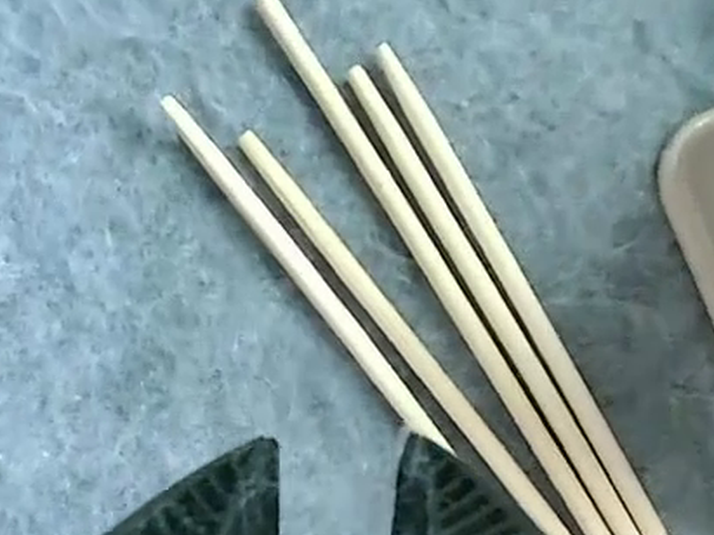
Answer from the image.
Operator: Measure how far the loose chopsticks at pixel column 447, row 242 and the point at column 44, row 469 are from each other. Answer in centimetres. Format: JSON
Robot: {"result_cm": 10.9}
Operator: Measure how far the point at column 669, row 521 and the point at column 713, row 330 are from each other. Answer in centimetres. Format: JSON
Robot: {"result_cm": 5.1}
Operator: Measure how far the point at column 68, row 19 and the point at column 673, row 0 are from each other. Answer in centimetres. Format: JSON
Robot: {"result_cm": 15.7}
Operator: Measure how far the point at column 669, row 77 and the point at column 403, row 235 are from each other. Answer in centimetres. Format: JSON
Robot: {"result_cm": 8.6}
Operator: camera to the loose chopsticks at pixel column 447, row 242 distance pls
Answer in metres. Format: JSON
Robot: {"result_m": 0.196}
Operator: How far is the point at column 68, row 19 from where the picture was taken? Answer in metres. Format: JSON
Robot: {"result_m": 0.188}
